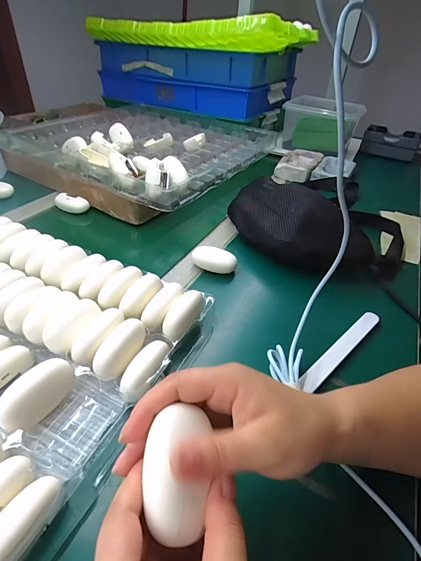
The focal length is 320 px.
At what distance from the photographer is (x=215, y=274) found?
1.560ft

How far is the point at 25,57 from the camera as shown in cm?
131.1

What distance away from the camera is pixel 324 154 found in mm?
819

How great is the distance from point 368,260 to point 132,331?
366 mm

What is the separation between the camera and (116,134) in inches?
26.91

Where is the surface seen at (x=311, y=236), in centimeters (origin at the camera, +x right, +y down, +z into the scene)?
(14.7, -6.4, 46.1)

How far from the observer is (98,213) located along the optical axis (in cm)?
60.1

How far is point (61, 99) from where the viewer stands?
1.426 meters

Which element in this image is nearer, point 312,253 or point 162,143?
point 312,253

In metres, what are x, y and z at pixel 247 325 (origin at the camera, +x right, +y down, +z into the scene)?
(0.047, 0.057, 0.405)

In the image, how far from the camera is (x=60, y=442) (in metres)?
0.277

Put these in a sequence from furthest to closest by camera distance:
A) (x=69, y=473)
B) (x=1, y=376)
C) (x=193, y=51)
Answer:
(x=193, y=51)
(x=1, y=376)
(x=69, y=473)

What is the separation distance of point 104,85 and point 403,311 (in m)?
1.025

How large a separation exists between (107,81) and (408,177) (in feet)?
3.130

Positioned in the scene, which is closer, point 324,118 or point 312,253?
point 312,253

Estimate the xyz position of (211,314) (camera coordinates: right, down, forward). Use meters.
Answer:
(0.001, 0.043, 0.407)

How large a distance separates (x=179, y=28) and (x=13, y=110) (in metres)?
1.075

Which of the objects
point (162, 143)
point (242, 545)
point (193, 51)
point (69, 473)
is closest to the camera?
point (242, 545)

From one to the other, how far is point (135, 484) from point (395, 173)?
42.21 inches

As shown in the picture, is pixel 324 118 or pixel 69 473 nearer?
pixel 69 473

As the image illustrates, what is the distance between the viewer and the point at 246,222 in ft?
1.699

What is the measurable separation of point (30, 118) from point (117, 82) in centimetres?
26.9

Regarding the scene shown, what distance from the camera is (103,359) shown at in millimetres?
304
